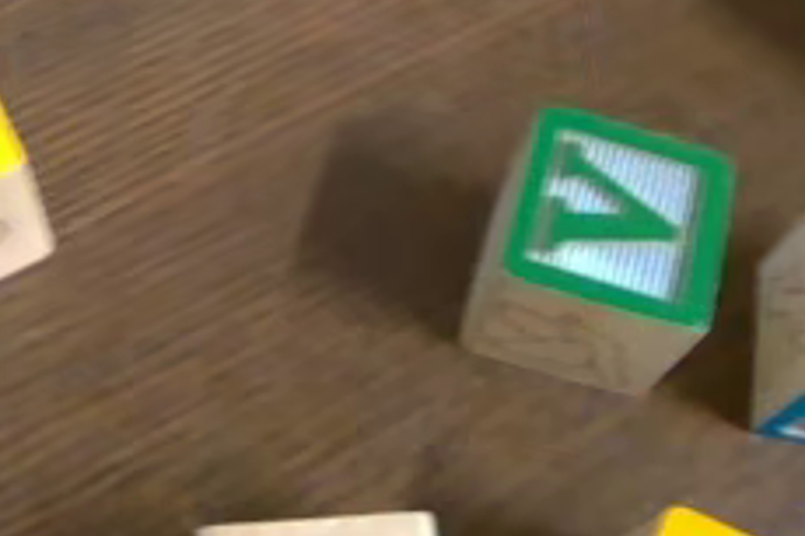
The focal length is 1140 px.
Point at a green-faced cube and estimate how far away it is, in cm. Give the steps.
Location: (610, 222)
Edge pixels: (570, 376), (642, 131)
Size in pixels = sqrt((642 - 570)^2 + (376 - 131)^2) = 255 px
Real size: about 4.0 cm
Distance from the camera = focal length * real size / size in pixels = 1140 * 4.0 / 255 = 17.9 cm
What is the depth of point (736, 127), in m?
0.209
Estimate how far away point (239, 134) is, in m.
0.199
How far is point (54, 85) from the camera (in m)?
0.200
